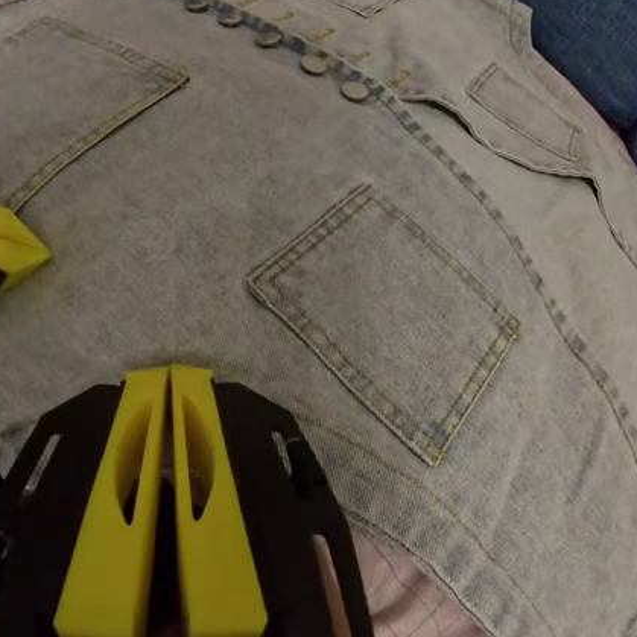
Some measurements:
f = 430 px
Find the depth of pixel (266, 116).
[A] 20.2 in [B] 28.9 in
A
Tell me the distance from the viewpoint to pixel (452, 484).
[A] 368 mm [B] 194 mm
A
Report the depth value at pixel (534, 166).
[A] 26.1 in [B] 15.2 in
A
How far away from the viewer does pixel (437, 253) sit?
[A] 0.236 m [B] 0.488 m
B
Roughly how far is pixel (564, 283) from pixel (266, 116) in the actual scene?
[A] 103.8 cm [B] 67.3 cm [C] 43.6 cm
C
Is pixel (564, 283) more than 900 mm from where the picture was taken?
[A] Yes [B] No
B
